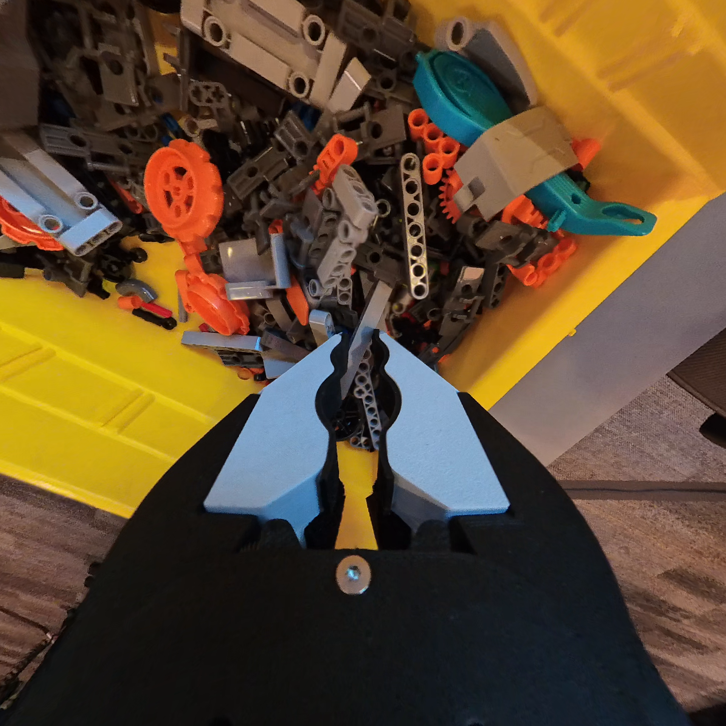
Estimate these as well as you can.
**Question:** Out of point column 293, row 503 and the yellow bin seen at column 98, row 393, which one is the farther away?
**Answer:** It would be the yellow bin seen at column 98, row 393.

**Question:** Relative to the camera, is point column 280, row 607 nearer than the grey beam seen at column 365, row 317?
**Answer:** Yes

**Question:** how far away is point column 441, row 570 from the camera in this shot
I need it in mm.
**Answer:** Somewhere near 51 mm.

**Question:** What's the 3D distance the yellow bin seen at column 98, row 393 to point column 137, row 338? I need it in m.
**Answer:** Around 0.042 m, point to point.

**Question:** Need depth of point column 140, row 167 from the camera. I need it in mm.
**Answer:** Roughly 142 mm.

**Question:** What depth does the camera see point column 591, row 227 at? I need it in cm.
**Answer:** About 11.0 cm from the camera.

